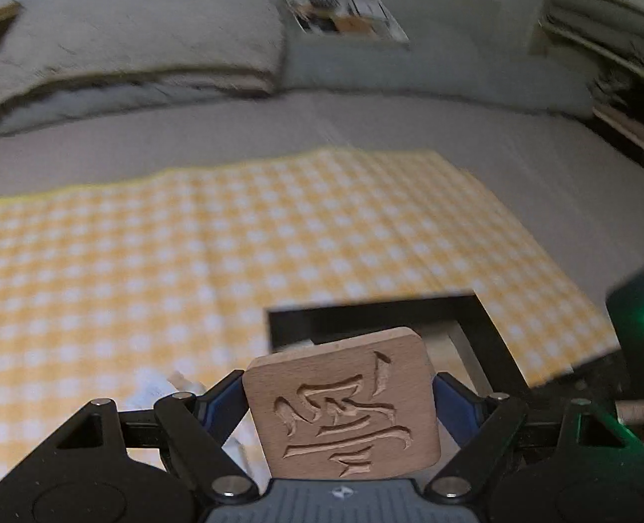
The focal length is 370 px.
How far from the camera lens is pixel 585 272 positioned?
0.496 metres

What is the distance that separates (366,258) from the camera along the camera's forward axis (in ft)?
1.458

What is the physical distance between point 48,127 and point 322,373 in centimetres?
84.9

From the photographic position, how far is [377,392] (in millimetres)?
125

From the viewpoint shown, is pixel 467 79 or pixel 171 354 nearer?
pixel 171 354

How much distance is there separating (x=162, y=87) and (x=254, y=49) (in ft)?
0.702

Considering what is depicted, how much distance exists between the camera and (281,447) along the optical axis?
124 millimetres

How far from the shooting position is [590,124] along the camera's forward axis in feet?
3.680

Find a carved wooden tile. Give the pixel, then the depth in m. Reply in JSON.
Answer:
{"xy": [342, 405], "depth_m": 0.125}

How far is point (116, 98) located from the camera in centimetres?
67.0

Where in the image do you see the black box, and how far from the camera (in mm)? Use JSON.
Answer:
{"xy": [371, 313], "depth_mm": 329}

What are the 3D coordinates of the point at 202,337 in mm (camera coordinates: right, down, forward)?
(-115, 71, 339)

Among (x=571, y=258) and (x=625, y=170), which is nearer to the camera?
(x=571, y=258)

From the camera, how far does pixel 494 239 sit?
51.6cm

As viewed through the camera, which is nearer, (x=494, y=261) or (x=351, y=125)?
(x=494, y=261)

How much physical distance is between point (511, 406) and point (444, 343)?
27.4cm

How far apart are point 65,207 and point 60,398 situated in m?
0.301

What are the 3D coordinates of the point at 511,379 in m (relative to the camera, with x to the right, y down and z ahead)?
(0.159, 0.098, 0.274)

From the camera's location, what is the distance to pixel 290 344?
1.064 ft
